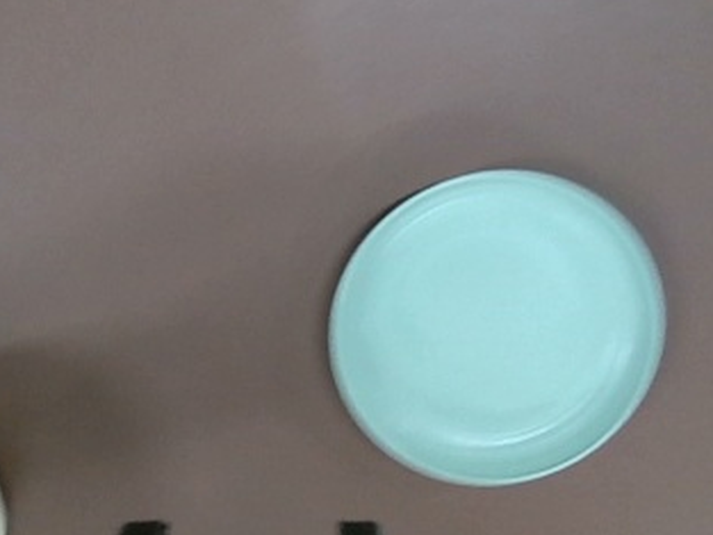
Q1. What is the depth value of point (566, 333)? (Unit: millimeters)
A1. 558

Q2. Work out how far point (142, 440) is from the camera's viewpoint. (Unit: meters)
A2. 0.58

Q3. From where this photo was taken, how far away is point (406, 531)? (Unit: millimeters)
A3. 597

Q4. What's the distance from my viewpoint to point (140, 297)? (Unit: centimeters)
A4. 55

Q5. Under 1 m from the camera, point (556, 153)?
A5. Yes

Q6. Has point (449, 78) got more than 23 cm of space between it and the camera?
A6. Yes

